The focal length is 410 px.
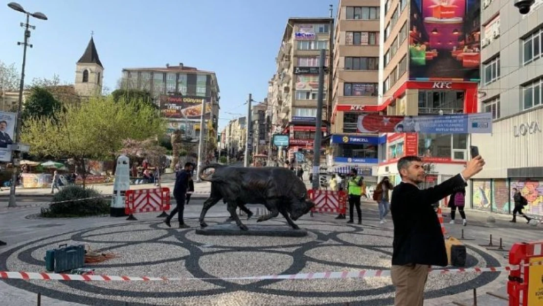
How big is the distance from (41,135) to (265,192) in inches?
1710

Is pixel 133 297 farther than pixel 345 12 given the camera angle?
No

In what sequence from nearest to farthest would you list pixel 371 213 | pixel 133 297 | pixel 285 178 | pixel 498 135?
pixel 133 297 < pixel 285 178 < pixel 371 213 < pixel 498 135

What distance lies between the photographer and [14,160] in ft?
68.1

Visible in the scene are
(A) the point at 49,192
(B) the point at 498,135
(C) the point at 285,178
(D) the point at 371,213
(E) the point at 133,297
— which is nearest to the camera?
(E) the point at 133,297

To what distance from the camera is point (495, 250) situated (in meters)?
10.2

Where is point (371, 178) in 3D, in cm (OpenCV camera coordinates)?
(1114, 285, 4550)

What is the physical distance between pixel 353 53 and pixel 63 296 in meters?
48.4

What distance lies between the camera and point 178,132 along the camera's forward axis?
187 ft

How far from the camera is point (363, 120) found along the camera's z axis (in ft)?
80.0

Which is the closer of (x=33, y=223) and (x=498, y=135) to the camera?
(x=33, y=223)

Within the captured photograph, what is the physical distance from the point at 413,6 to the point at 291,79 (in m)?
39.1

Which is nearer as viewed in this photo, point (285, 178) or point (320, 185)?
point (285, 178)

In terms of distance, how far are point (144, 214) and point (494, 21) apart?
2607cm

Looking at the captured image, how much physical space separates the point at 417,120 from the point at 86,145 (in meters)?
34.9

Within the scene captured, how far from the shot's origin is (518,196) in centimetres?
1867

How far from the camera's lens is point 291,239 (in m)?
10.0

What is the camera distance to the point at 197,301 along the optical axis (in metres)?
5.43

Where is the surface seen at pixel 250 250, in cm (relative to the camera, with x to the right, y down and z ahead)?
(-45, 206, 855)

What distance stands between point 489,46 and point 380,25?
22.1 m

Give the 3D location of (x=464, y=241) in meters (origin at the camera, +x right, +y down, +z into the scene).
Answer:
(5.48, 2.49, 11.51)

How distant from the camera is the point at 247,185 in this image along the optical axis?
409 inches

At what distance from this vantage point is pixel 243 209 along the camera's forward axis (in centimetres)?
1199
